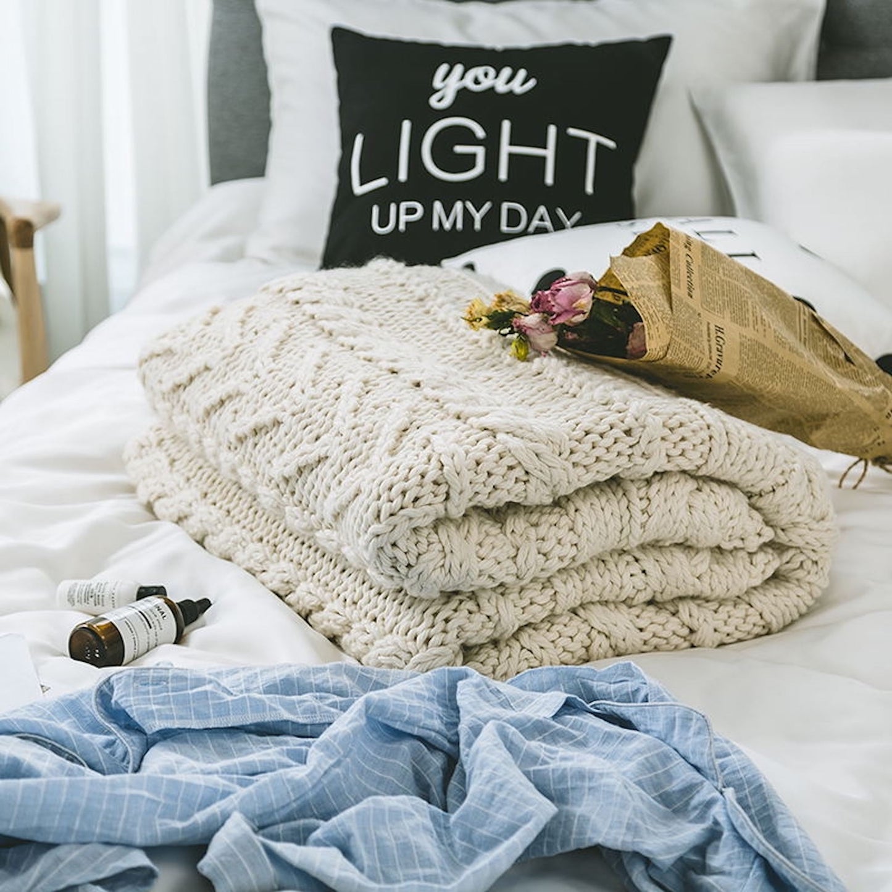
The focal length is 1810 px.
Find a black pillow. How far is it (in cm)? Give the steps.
Pixel: (483, 142)
Opposite edges: (338, 172), (649, 105)
Size in pixels = sqrt((649 - 338)**2 + (172 - 105)**2) = 318 px
Physical size ~ 36.4 cm
Depth = focal length * physical size / size in pixels = 1810 * 36.4 / 318 = 207.2 cm
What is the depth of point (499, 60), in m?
2.095
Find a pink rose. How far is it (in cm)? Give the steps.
Pixel: (566, 299)
Opposite edges: (535, 312), (597, 283)
Size in pixels = sqrt((597 - 535)**2 + (312 - 283)**2) = 68 px
Physical size ~ 5.6 cm
Depth = focal length * physical size / size in pixels = 1810 * 5.6 / 68 = 149.1 cm
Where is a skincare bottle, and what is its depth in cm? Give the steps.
Pixel: (132, 631)
Opposite edges: (68, 650), (208, 604)
Size in pixels = sqrt((208 - 68)**2 + (650 - 604)**2) = 147 px
Physical size ~ 11.2 cm
Depth = focal length * physical size / size in pixels = 1810 * 11.2 / 147 = 137.9 cm
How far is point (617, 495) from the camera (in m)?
1.352
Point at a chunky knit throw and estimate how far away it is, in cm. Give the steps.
Pixel: (469, 480)
Opposite edges: (148, 394), (823, 576)
Size in pixels = sqrt((823 - 148)**2 + (576 - 394)**2) = 699 px
Physical size ~ 53.4 cm
Depth = focal length * physical size / size in pixels = 1810 * 53.4 / 699 = 138.3 cm
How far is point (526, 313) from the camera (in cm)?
152.9
